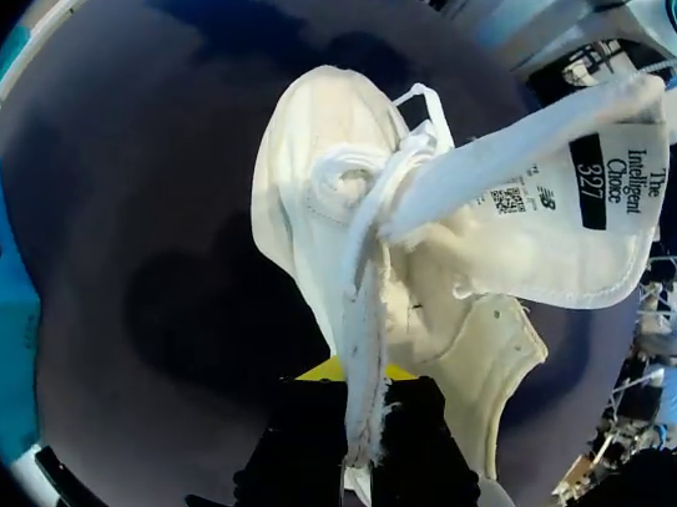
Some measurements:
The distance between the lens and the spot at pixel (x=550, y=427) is 24.9 centimetres.
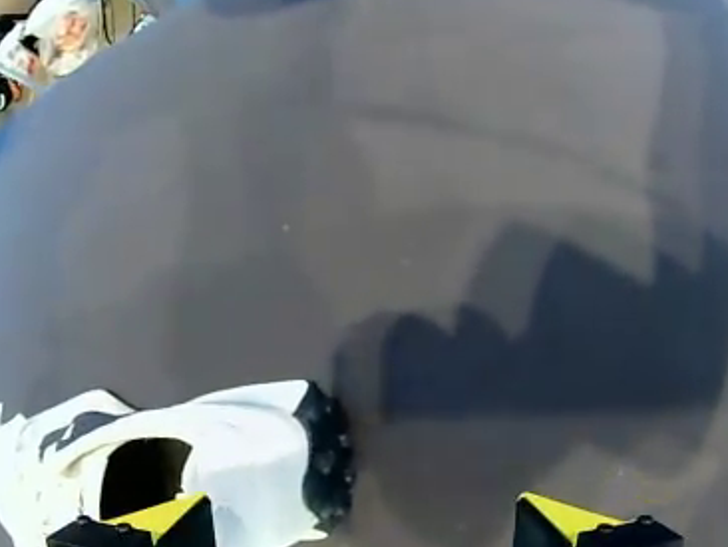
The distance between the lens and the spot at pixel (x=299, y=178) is 26.2 centimetres.
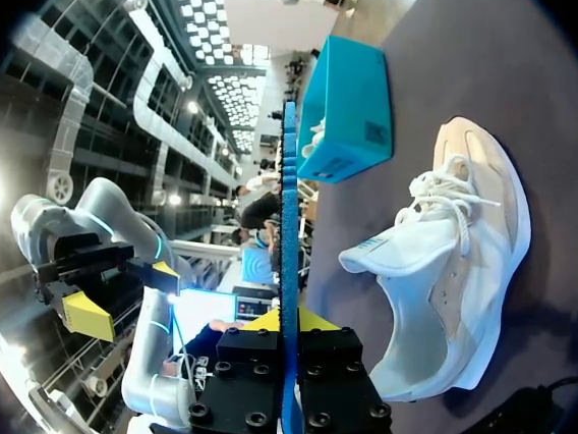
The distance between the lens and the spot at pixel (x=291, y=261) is 8.3 centimetres.
